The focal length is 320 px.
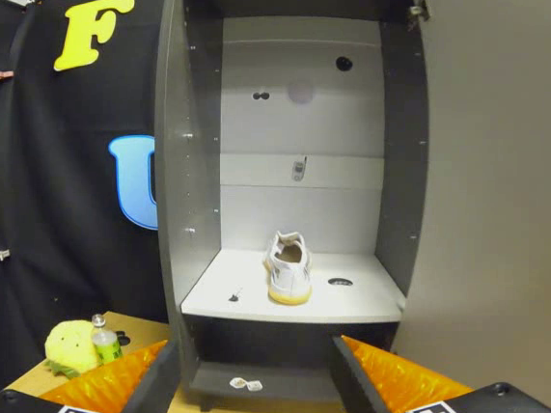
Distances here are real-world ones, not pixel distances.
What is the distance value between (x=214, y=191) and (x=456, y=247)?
47.1 centimetres

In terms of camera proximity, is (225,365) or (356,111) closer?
(225,365)

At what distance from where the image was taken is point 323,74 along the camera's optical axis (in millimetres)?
628

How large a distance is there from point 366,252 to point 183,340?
44.8 centimetres

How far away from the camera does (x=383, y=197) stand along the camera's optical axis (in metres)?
0.64

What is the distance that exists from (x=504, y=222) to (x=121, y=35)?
3.223 ft

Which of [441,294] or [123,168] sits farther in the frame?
[123,168]

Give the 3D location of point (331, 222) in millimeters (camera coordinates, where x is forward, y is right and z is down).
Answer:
(689, 124, 40)

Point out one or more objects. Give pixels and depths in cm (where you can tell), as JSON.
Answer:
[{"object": "open door", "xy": [550, 171]}, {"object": "shoe cabinet", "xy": [189, 171], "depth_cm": 47.6}]

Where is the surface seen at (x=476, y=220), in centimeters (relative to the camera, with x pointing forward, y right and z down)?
(28.7, 21.3, 1.6)

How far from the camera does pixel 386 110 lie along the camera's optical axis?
0.61 metres

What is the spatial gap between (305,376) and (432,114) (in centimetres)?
53.9

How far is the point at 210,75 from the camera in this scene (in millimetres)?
563

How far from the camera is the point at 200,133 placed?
52.7cm

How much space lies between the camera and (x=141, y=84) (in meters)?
0.73

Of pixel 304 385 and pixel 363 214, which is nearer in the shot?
pixel 304 385

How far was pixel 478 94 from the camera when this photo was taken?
0.880 feet

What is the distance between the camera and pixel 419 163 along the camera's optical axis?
451 mm
